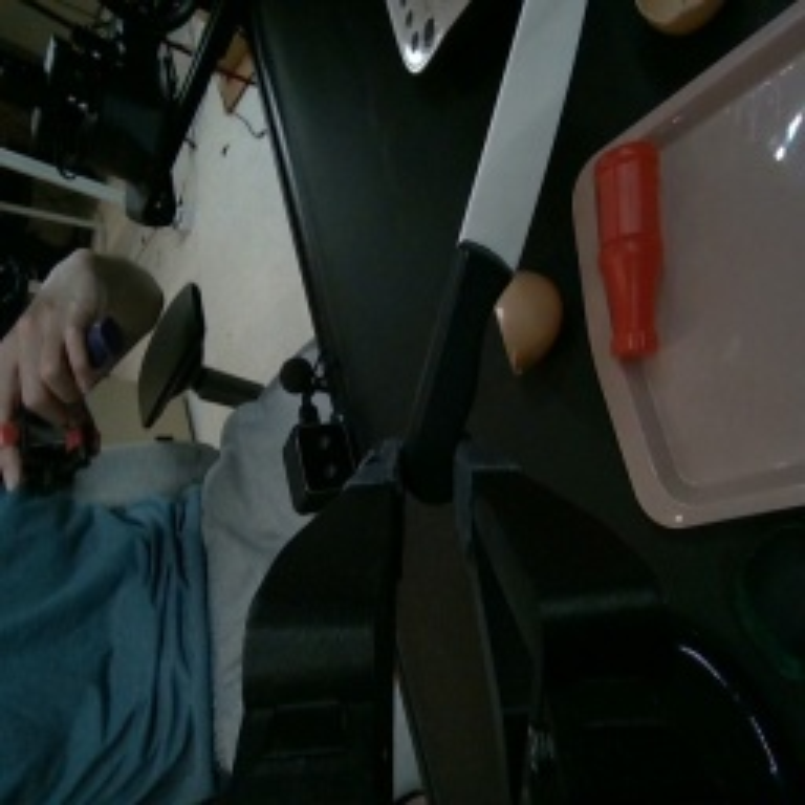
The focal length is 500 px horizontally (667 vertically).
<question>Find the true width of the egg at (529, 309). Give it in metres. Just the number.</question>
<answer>0.029</answer>
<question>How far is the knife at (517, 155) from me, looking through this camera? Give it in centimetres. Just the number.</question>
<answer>11.5</answer>
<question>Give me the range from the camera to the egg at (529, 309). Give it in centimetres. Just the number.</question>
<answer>24.7</answer>
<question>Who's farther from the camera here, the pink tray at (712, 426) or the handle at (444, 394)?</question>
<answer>pink tray</answer>
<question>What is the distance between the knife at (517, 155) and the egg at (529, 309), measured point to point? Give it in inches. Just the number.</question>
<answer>5.4</answer>
